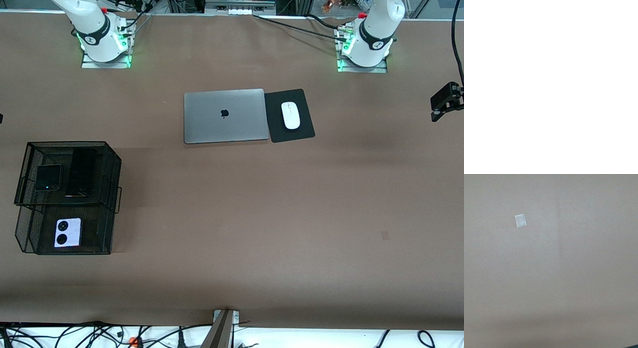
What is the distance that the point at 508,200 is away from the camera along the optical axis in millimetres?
591

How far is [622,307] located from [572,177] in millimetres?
347

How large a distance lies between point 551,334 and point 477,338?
19.8cm

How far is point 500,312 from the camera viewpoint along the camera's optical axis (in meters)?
0.59

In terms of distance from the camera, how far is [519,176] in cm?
59.1

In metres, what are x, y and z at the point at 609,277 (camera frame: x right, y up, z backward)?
(0.148, -0.044, -0.600)

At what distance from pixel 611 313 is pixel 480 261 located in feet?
1.19

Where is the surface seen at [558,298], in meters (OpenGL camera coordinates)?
(0.019, -0.096, -0.598)

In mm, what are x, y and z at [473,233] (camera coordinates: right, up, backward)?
(-197, 69, -590)

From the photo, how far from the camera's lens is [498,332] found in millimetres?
593

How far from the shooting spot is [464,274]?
23.22 inches

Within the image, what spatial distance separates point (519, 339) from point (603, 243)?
0.33 meters

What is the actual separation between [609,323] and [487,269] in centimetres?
34.5

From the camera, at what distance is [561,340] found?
598mm

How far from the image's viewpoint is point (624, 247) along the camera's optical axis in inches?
23.65

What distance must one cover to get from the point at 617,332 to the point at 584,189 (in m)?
0.37

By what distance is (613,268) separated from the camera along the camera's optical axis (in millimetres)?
600

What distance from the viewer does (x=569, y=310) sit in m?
0.60
